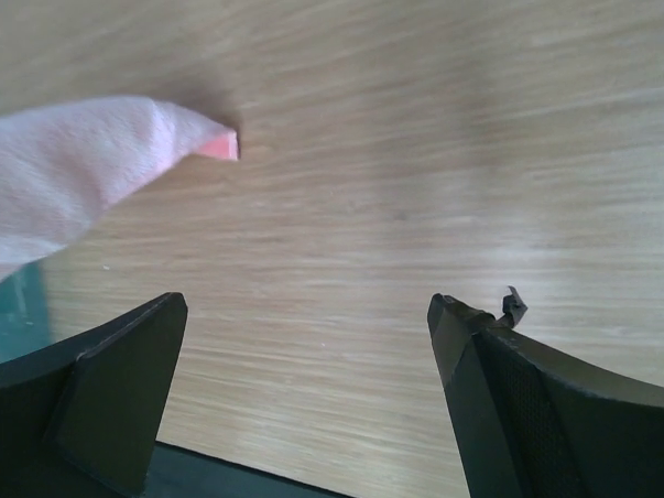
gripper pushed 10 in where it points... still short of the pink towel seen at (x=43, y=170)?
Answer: nope
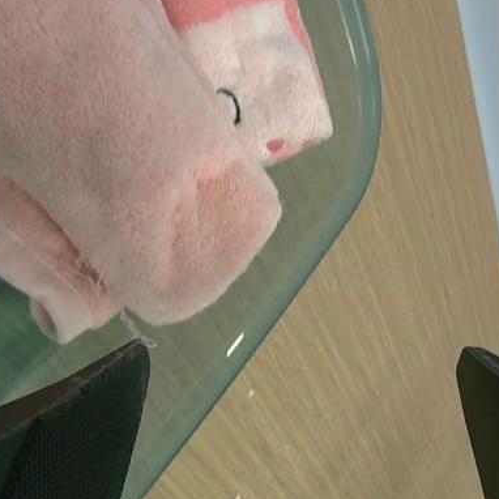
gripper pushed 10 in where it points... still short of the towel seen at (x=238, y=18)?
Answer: nope
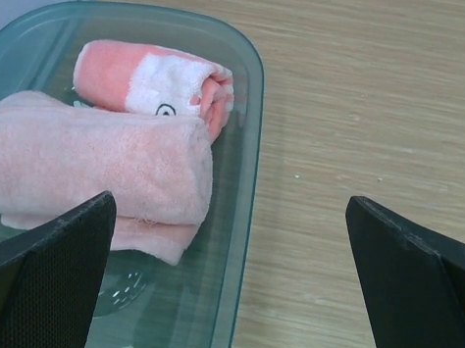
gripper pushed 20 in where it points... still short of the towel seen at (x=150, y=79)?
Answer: nope
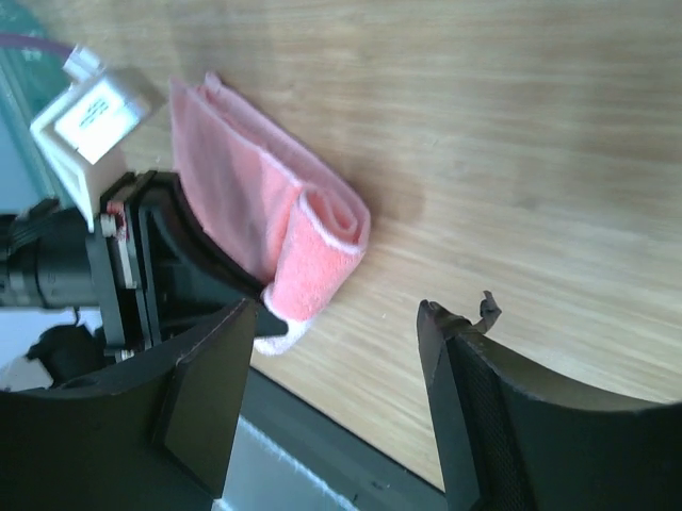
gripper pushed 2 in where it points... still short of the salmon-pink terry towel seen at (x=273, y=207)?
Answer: yep
